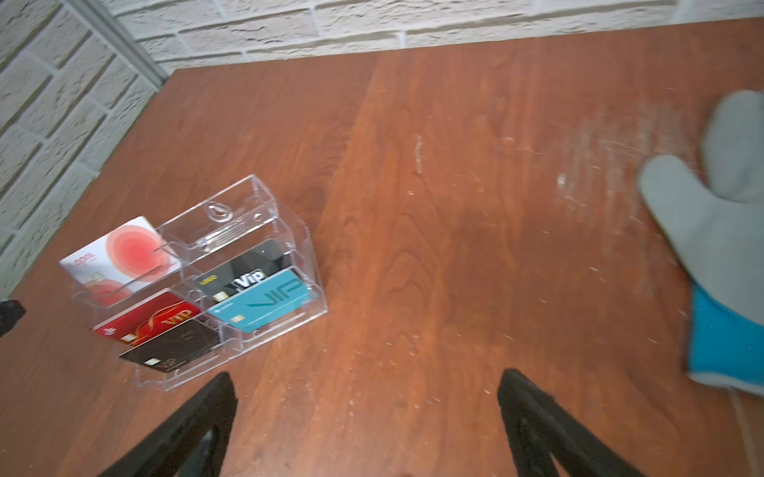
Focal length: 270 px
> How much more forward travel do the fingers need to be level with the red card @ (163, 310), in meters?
0.136 meters
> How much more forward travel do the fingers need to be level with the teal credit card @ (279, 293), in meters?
0.145 meters
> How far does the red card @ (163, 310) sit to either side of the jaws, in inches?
left 7.4 inches
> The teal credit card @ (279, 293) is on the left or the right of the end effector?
left
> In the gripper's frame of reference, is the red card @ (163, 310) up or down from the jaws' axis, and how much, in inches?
down 3.5 inches
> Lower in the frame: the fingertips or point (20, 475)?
point (20, 475)
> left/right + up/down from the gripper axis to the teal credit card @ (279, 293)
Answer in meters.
left 0.080 meters, down 0.078 meters
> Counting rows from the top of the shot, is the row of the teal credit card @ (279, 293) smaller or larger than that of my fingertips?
smaller
